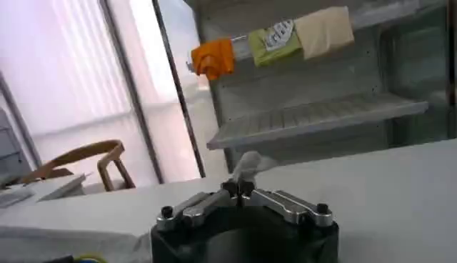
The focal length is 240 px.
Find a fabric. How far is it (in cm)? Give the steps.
Location: (323, 27)
Opposite edges: (299, 39), (350, 23)
Span in the image = √((350 - 299)² + (39 - 23)²) = 53 px
Real span ≈ 19.1 cm
Distance = focal length · real span / span in the image = 240 · 19.1 / 53 = 86.5 cm
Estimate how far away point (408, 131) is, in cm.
114.6
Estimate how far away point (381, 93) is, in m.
1.152
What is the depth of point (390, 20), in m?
0.877
